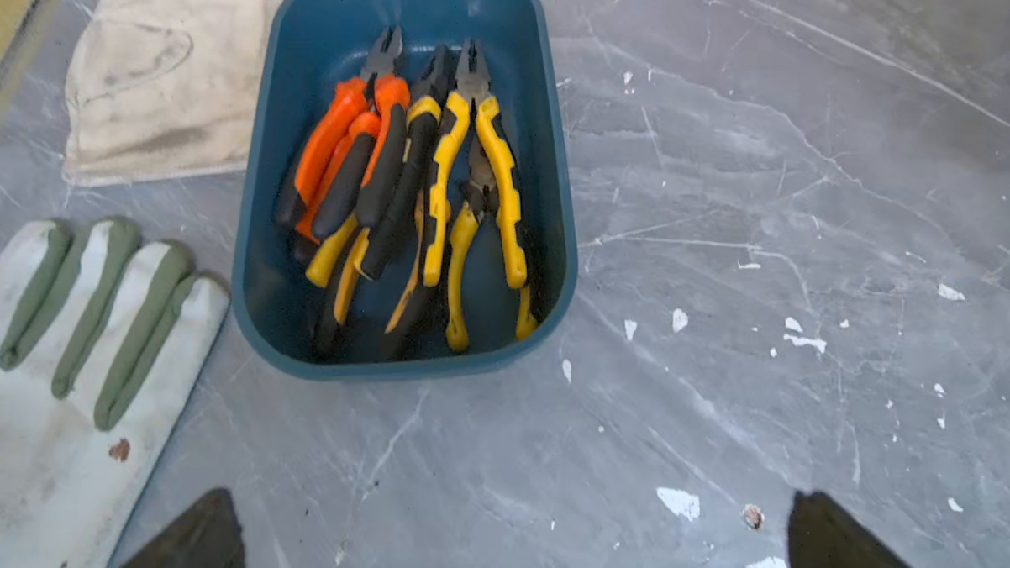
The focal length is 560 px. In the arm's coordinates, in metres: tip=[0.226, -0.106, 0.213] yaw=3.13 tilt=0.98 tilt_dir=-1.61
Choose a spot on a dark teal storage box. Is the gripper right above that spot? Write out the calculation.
Dark teal storage box: pixel (307, 2)
Going straight down, the gripper lands at: (486, 535)
Error right in the picture: about -0.118 m
Error up in the picture: about 0.276 m
Picture right, in the arm's axes = (cos(yaw), sin(yaw)) = (cos(3.13), sin(3.13)) = (-1.000, 0.012)
Picture up, in the arm's axes = (-sin(yaw), cos(yaw)) = (-0.012, -1.000)
Move = error right * picture right + error up * picture up = -0.118 * (-1.000, 0.012) + 0.276 * (-0.012, -1.000) = (0.115, -0.277) m
New position = tip + move = (0.226, -0.106) + (0.115, -0.277) = (0.341, -0.383) m
Length of the move = sqrt(0.115^2 + (-0.277)^2) = 0.300 m
Lined up (within 0.02 m)? 0.300 >= 0.02, so no
